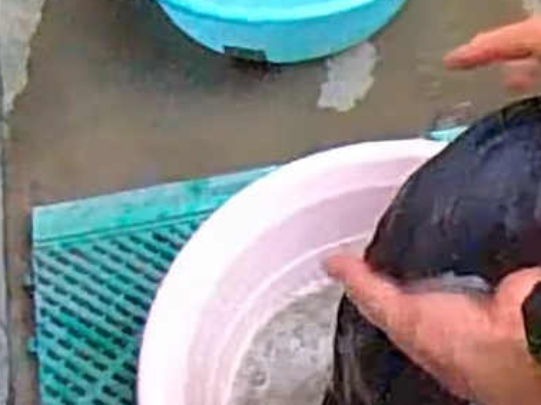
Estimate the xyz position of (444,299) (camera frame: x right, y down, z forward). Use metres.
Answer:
(0.092, 0.051, 0.563)

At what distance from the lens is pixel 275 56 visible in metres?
1.138

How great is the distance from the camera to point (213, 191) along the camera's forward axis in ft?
3.374

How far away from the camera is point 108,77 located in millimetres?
1209

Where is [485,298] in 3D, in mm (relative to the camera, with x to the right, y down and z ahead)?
(113, 50, 559)

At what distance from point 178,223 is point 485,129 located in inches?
18.39

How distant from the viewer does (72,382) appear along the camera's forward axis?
0.902m

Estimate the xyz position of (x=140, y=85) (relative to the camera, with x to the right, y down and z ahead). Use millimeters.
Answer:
(-149, -136, 1215)

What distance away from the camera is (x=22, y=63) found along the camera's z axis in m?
1.191

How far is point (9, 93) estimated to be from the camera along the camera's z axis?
1153mm

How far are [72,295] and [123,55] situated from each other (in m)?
0.370

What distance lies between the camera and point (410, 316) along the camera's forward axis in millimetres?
564

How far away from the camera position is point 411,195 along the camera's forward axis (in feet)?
1.943

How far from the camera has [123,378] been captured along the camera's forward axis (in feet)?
2.957
